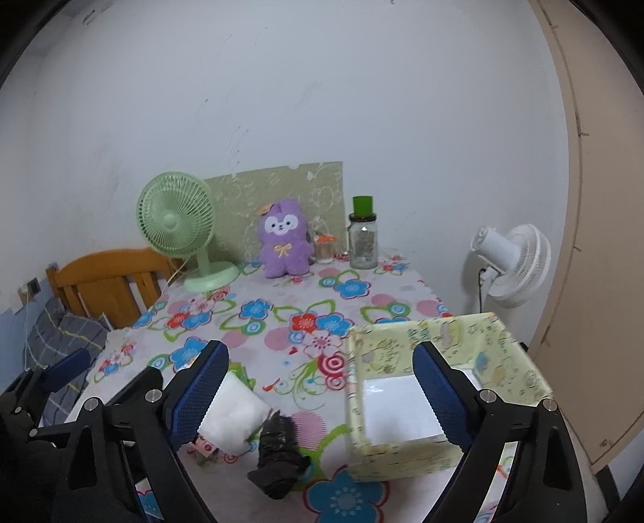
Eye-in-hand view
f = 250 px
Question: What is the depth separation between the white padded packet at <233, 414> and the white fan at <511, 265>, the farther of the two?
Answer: roughly 0.355 m

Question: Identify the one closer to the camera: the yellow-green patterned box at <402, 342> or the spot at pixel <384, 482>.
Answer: the spot at pixel <384, 482>

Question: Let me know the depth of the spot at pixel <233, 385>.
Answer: roughly 0.271 m

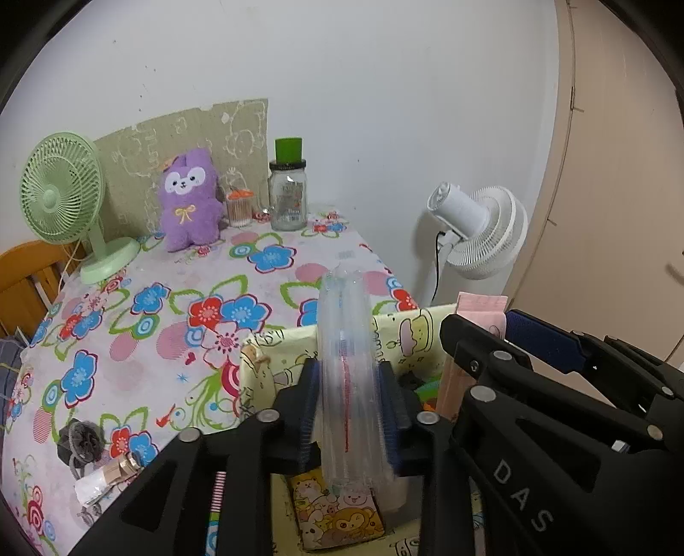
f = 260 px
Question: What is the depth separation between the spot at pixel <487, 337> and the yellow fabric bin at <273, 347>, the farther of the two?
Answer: roughly 0.078 m

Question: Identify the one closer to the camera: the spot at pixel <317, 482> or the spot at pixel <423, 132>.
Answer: the spot at pixel <317, 482>

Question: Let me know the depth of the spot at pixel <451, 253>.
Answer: roughly 0.693 m

